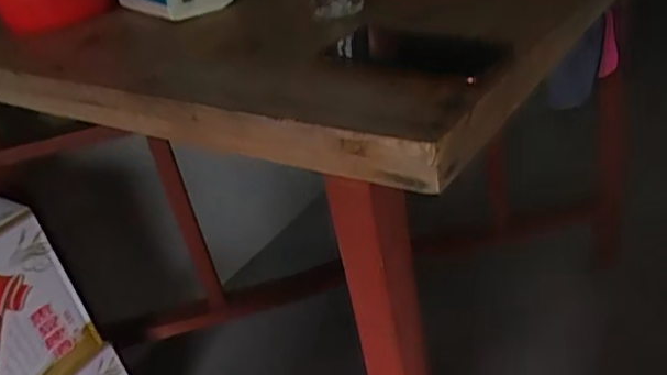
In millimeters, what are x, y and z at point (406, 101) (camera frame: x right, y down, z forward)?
(54, -64, 457)

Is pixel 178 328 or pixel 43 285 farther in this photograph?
pixel 178 328

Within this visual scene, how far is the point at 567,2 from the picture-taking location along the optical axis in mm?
635

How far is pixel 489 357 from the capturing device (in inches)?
61.30

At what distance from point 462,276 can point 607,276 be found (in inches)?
16.42

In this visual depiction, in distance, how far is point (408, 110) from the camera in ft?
1.486

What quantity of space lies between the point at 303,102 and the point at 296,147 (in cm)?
4.3

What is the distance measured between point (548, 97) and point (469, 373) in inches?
30.78

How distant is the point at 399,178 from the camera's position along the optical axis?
463 mm

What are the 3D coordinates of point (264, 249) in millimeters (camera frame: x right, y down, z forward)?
(-166, 150, 1542)

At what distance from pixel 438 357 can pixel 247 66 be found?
117.2 centimetres

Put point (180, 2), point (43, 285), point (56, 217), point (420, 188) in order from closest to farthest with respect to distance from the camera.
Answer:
point (420, 188)
point (180, 2)
point (43, 285)
point (56, 217)

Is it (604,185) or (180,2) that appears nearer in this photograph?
(180,2)

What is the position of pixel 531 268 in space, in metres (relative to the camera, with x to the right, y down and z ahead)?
(0.486, 0.200, 1.491)

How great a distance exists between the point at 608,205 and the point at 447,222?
45.4cm

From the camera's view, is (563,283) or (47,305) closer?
(47,305)

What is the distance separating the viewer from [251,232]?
5.049 feet

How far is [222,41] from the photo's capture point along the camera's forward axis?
64.5cm

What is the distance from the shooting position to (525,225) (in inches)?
56.03

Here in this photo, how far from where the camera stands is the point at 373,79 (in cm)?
48.5

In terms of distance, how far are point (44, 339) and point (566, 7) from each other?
0.910m

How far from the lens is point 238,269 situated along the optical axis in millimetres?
1581

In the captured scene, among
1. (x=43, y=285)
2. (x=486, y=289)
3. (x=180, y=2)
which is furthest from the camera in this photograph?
(x=486, y=289)
